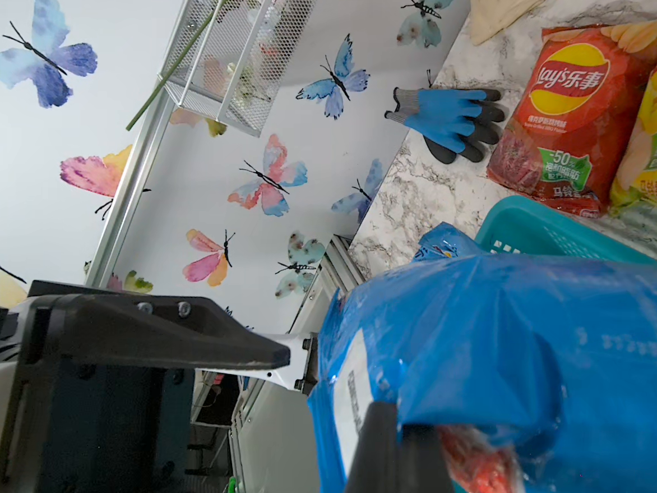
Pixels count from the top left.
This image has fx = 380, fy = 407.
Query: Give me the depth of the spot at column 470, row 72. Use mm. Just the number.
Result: 572
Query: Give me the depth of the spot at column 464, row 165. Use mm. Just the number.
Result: 547
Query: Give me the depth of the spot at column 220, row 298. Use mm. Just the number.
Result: 813
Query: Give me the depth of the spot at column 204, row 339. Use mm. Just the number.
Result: 157
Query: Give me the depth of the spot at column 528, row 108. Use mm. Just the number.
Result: 386
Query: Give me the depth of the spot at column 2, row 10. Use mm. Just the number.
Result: 516
